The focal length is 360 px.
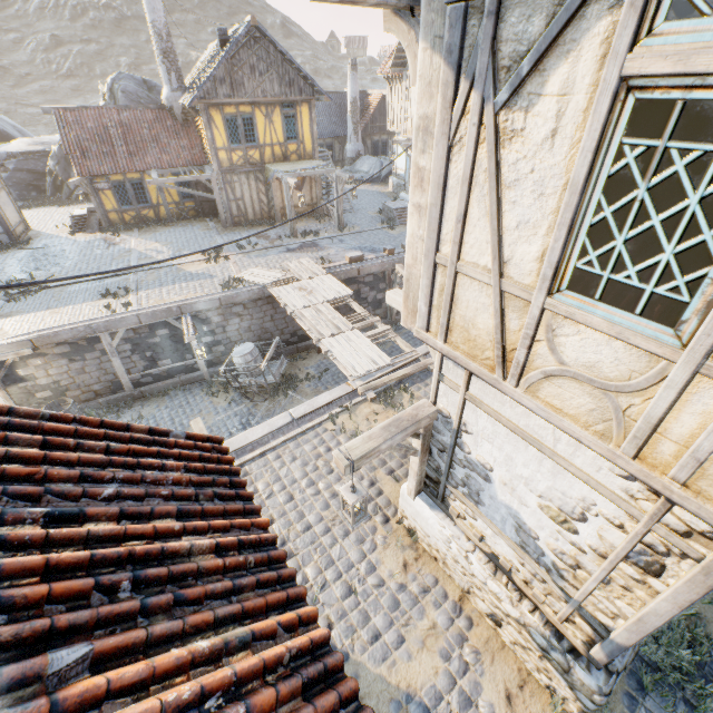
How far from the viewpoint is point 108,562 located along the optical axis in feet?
7.57

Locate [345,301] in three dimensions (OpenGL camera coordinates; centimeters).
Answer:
(-39, 204, -1322)

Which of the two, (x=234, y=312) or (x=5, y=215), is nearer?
(x=234, y=312)

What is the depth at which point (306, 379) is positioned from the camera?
14.8 m

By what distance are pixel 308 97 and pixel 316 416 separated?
18097mm

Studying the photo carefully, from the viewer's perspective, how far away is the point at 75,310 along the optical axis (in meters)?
13.3

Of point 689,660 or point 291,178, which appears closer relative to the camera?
point 689,660

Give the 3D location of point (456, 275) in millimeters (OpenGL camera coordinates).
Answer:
(966, 783, -3455)

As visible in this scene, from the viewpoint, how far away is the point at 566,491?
3596mm

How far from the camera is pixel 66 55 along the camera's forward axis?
61.2m

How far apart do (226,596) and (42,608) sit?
1085mm

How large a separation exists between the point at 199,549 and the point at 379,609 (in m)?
3.92

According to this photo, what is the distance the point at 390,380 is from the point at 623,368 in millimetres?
7003

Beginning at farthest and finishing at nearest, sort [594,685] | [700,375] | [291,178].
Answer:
[291,178]
[594,685]
[700,375]

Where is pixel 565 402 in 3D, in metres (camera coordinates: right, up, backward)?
(1.76, -0.39, -3.01)

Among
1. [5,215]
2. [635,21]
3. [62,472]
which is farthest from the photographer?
[5,215]

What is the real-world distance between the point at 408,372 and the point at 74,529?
26.5 ft

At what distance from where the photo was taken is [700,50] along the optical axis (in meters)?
1.70

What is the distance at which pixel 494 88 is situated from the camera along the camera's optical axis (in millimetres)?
2525

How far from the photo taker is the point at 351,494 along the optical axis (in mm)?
4355

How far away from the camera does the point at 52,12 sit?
6775cm

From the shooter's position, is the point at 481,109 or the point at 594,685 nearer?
the point at 481,109

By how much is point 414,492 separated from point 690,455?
3964mm
